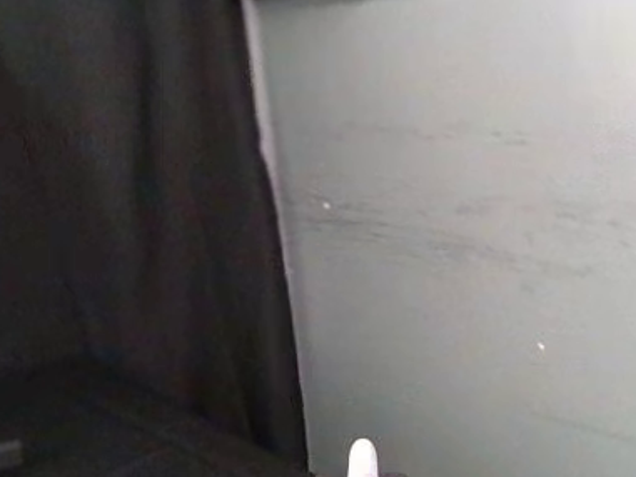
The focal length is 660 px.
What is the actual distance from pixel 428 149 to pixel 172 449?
455 mm

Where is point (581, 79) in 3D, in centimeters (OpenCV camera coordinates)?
(26.4, -16.0, 66.0)

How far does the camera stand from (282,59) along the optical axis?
92.9 cm

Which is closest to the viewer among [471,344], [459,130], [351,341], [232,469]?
[232,469]

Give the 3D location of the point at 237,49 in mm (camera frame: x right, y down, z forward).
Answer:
(-114, -269, 935)

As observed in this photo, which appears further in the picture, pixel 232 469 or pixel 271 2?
pixel 271 2

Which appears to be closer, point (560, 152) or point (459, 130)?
point (560, 152)

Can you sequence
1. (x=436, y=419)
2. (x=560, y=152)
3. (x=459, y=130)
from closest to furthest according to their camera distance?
(x=560, y=152)
(x=459, y=130)
(x=436, y=419)

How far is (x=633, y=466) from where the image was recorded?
2.397 feet

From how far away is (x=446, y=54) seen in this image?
0.753 meters

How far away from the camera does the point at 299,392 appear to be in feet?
3.494

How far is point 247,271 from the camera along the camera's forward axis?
3.277ft

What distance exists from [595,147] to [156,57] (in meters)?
0.580

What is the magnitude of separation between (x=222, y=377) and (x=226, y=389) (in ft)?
0.068

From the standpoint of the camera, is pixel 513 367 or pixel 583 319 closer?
pixel 583 319

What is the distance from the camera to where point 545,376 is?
77.6cm

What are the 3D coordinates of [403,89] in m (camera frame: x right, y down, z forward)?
(0.104, -0.182, 0.806)

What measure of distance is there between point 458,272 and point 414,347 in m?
0.142

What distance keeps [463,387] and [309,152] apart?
0.387m

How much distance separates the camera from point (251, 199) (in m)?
0.972

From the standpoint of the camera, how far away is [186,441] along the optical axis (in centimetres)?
70.7

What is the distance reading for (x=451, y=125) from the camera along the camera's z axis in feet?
2.538

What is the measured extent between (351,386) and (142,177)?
0.441 metres
